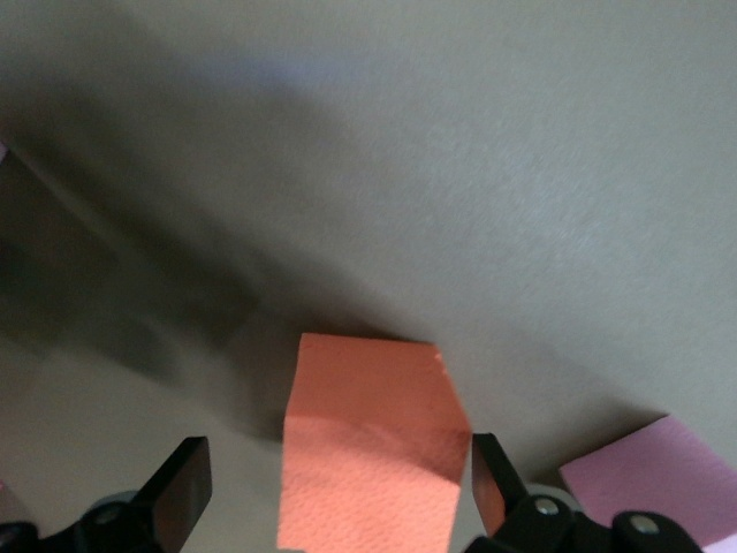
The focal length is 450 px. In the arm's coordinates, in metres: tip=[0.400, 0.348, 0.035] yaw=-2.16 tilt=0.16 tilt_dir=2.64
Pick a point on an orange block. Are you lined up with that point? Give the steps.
Orange block: pixel (377, 431)
Where the gripper would land: (341, 440)
Gap right in the image ≈ 0.012 m
Gap up in the image ≈ 0.019 m
Image right, in the arm's axes = (cos(yaw), sin(yaw)) = (cos(-2.16), sin(-2.16)) = (-0.556, -0.831)
Image up, in the arm's axes = (-sin(yaw), cos(yaw)) = (0.831, -0.556)
Move = gap right × image right + gap up × image up = 0.012 × (-0.556, -0.831) + 0.019 × (0.831, -0.556) = (0.009, -0.021) m
Target = tip + move = (0.400, 0.348) + (0.009, -0.021) = (0.409, 0.327) m
Distance to move = √(0.009² + (-0.021)²) = 0.023 m
Lined up (within 0.02 m)? 0.023 ≥ 0.02, so no
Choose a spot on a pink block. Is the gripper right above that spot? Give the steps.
Pink block: pixel (659, 469)
Where the gripper would land: (341, 440)
Gap right in the image ≈ 0.136 m
Gap up in the image ≈ -0.033 m
Image right, in the arm's axes = (cos(yaw), sin(yaw)) = (cos(-2.16), sin(-2.16)) = (-0.556, -0.831)
Image up, in the arm's axes = (-sin(yaw), cos(yaw)) = (0.831, -0.556)
Move = gap right × image right + gap up × image up = 0.136 × (-0.556, -0.831) + (-0.033) × (0.831, -0.556) = (-0.103, -0.095) m
Target = tip + move = (0.400, 0.348) + (-0.103, -0.095) = (0.297, 0.253) m
Distance to move = √((-0.103)² + (-0.095)²) = 0.140 m
Lined up (within 0.02 m)? 0.140 ≥ 0.02, so no
